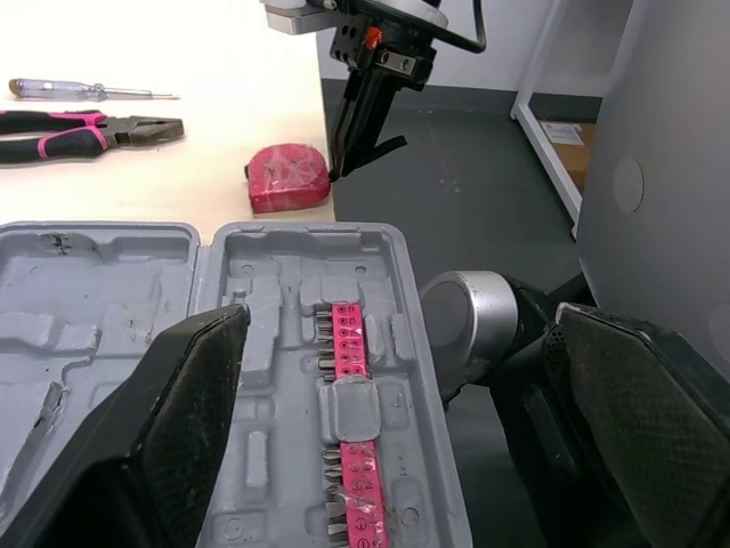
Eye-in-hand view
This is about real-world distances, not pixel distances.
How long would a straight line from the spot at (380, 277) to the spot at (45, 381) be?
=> Around 18.5 centimetres
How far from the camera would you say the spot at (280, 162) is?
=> Around 32.2 centimetres
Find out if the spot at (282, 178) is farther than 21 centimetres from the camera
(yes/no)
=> Yes
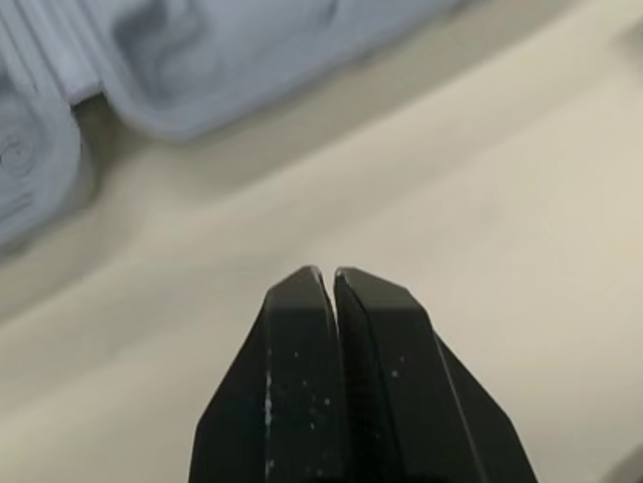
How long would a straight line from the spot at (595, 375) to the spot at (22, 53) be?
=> Around 14.5 centimetres
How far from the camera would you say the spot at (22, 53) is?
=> Around 12.2 centimetres
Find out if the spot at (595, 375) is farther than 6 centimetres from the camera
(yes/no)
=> Yes
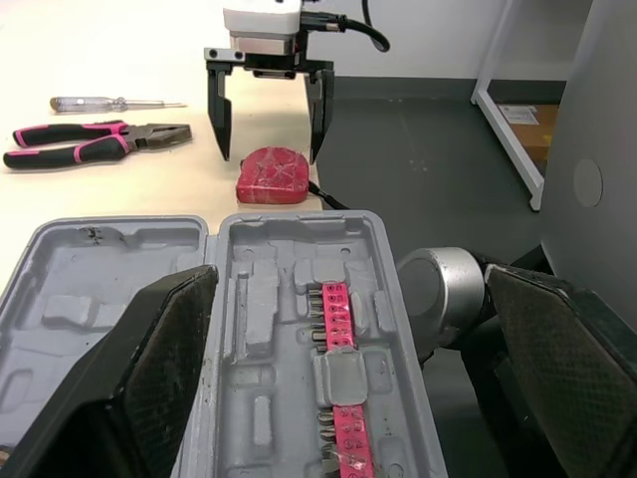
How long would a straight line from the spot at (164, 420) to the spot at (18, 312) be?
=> Around 23.6 centimetres
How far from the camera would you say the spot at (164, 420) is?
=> Around 6.6 centimetres
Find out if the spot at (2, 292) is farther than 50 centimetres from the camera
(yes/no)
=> No
